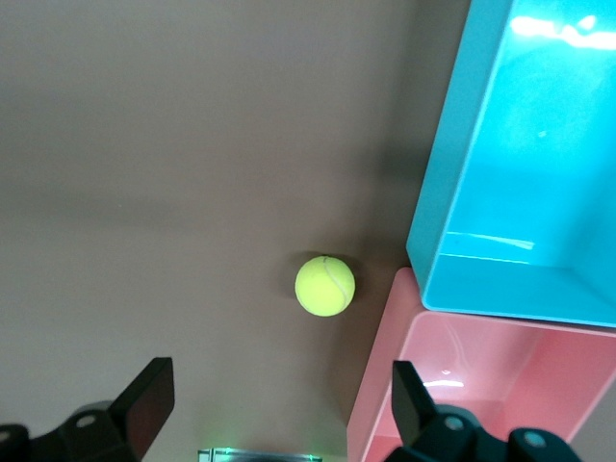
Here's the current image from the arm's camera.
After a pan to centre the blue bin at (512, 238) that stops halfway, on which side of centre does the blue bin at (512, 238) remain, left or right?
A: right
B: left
A
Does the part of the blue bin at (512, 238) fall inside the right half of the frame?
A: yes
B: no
A
